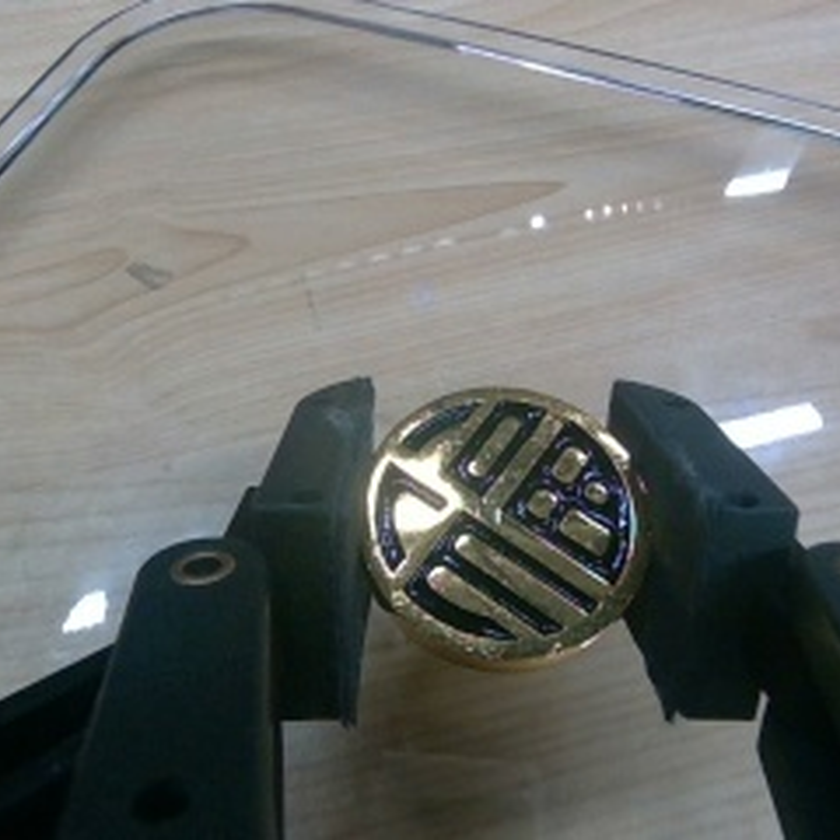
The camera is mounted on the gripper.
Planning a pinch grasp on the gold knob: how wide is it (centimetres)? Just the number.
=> 2.9
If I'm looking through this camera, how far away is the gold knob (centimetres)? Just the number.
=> 8.0
